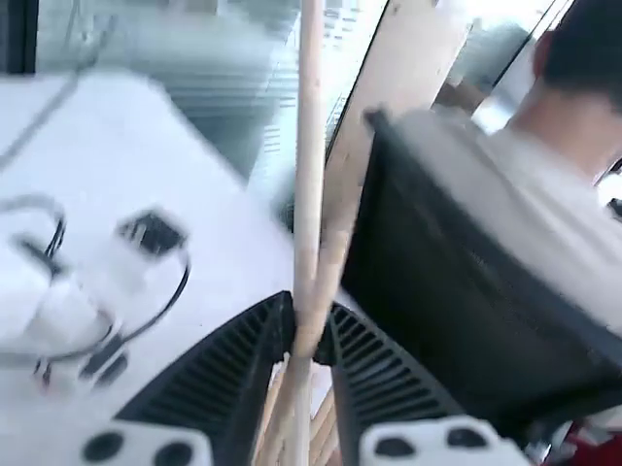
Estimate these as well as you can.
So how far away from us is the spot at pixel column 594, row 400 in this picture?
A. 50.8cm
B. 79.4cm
A
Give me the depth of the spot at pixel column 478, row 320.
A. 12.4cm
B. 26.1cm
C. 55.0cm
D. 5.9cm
C
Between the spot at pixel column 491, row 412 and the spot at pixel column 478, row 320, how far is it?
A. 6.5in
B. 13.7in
A
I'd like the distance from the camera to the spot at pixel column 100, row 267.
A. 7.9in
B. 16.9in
B
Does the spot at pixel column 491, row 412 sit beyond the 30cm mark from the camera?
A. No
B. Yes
B
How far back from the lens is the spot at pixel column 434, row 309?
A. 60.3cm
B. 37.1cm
A
